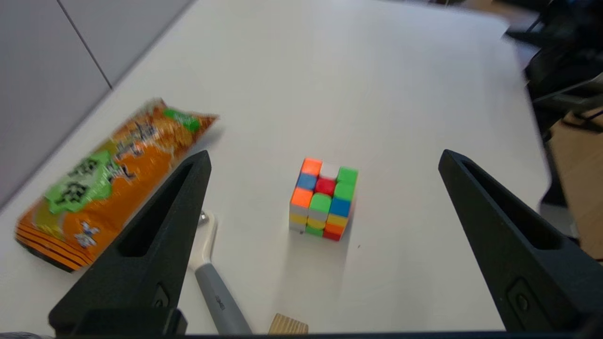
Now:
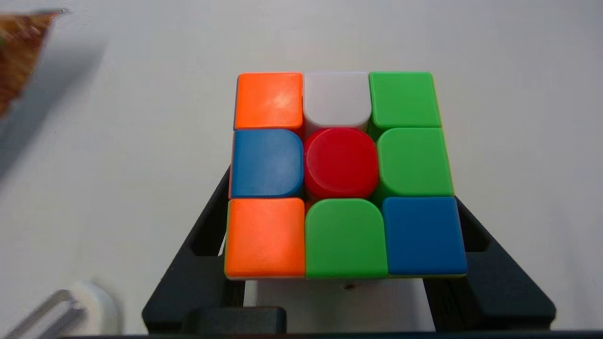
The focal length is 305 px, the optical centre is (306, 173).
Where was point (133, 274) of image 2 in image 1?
[222, 215]
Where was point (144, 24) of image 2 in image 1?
[241, 121]
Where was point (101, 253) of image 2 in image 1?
[211, 205]
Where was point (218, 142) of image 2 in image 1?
[264, 174]
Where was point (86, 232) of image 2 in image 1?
[206, 197]
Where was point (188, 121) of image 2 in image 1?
[253, 164]
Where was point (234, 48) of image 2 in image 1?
[278, 138]
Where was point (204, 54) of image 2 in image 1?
[264, 138]
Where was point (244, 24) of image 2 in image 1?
[284, 128]
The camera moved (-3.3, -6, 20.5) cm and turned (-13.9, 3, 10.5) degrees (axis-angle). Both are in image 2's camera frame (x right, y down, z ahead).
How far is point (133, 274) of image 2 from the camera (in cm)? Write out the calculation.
Match in image 1: (222, 215)
Lens distortion: small
Corrected for the turn = (222, 215) rotated by (13.9, -3, -10.5) degrees = (208, 157)
Disparity in y = 157 − 274 = -117 px
Pixels from centre = 157 − 173 = -16 px
Depth = (focal length × move down − pixels from centre × move ahead) ÷ disparity = (305 × (-6) − (-16) × 20.5) ÷ (-117) = (-1830 − (-328)) ÷ (-117) = -1502 ÷ (-117) = 12.8 cm
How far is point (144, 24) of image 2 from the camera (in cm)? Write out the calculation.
Match in image 1: (241, 121)
Lens distortion: small
Corrected for the turn = (241, 121) rotated by (13.9, -3, -10.5) degrees = (203, 55)
Disparity in x = 203 − 144 = 59 px
Pixels from centre = 203 − 306 = -103 px
Depth = (focal length × move right − pixels from centre × move ahead) ÷ disparity = (305 × (-3.3) − (-103) × 20.5) ÷ 59 = (-1006.5 − (-2111.5)) ÷ 59 = 1105 ÷ 59 = 18.7 cm
